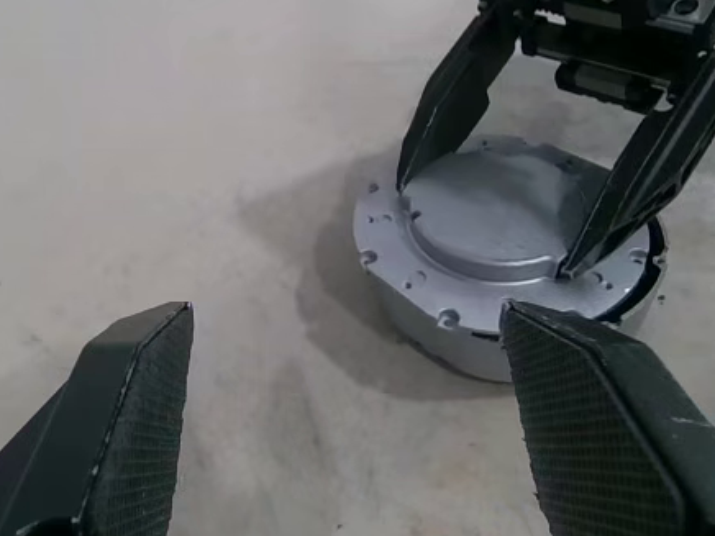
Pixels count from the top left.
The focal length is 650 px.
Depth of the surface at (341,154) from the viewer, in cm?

29.2

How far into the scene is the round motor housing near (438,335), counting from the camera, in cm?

20.4

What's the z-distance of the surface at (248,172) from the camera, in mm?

288

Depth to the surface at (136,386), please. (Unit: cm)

7.2

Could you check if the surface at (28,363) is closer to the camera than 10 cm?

no

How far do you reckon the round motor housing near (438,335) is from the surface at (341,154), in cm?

11.8

